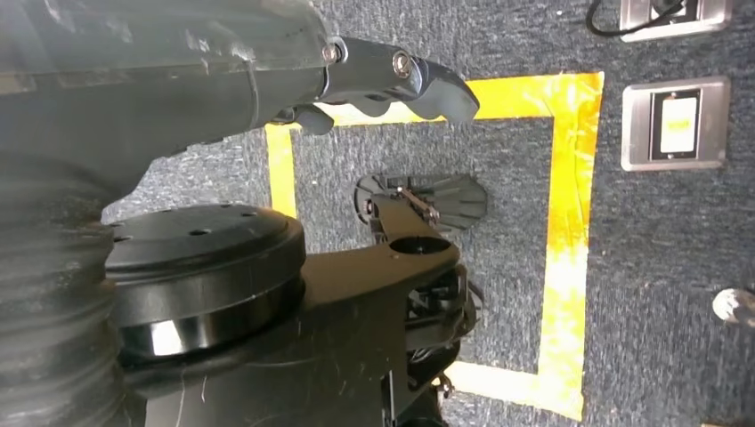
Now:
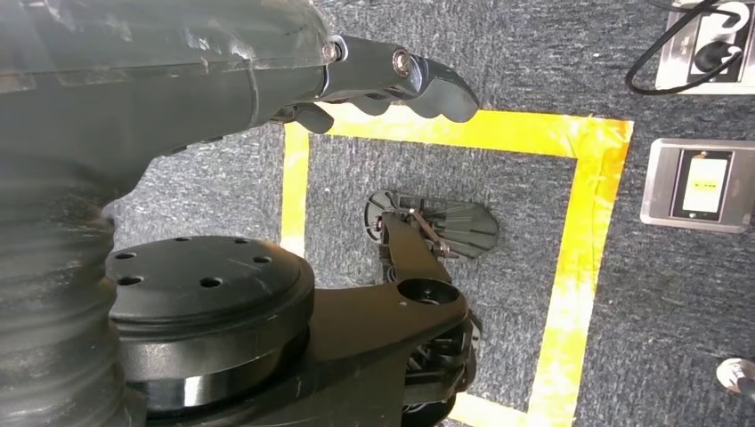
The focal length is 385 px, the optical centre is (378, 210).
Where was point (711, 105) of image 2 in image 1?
[675, 46]
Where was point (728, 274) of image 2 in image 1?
[712, 209]
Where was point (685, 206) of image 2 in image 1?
[663, 149]
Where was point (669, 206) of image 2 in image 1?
[648, 151]
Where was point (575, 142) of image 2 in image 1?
[550, 101]
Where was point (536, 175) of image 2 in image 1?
[516, 139]
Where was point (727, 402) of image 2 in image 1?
[726, 333]
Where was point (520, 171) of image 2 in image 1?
[500, 137]
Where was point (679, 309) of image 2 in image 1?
[670, 249]
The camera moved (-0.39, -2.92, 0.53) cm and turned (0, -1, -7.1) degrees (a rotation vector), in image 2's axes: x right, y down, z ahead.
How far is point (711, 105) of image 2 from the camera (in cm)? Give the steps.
Same point in image 1: (675, 46)
Lens distortion: small
Without the rotation = (675, 46) rotated by (0, 1, 7.1) degrees = (704, 83)
Parallax in y = 83 - 105 = -22 px
Pixels from centre = 83 - 210 = -127 px
Depth = (focal length · move down - pixels from centre · move ahead) / parallax = (385 · (-2.92) - (-127) · 0.53) / (-22) = (-1124.2 - (-67.31)) / (-22) = -1056.89 / (-22) = 48.0 cm
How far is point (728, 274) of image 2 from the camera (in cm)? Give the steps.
Same point in image 1: (712, 209)
Lens distortion: small
Without the rotation = (712, 209) rotated by (0, 1, 7.1) degrees = (721, 251)
Parallax in y = 251 - 274 = -23 px
Pixels from centre = 251 - 210 = 41 px
Depth = (focal length · move down - pixels from centre · move ahead) / parallax = (385 · (-2.92) - 41 · 0.53) / (-23) = (-1124.2 - 21.73) / (-23) = -1145.93 / (-23) = 49.8 cm
